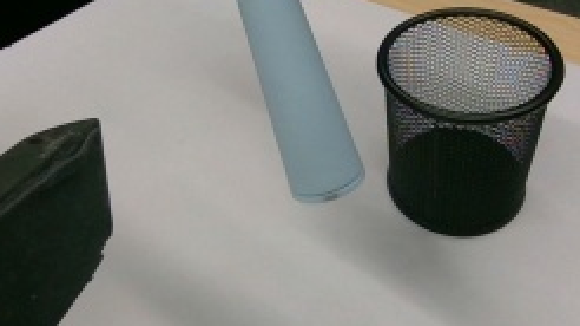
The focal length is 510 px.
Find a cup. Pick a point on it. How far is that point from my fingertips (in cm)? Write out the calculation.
Where the fingertips would meet: pixel (350, 133), depth ≈ 11.2 cm
Cup: pixel (465, 128), depth ≈ 23.4 cm
Ahead = object depth − fingertip depth = 23.4 − 11.2 = 12.2 cm
Right of the fingertips ≈ 6.2 cm
Down from the fingertips ≈ 0.5 cm
Distance = √(ahead² + right² + down²) = √(12.2² + 6.2² + 0.5²) = 13.7 cm
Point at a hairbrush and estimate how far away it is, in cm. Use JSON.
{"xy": [284, 57], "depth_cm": 19.0}
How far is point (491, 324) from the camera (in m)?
0.25
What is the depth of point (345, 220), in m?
0.31
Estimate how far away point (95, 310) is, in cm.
28.1
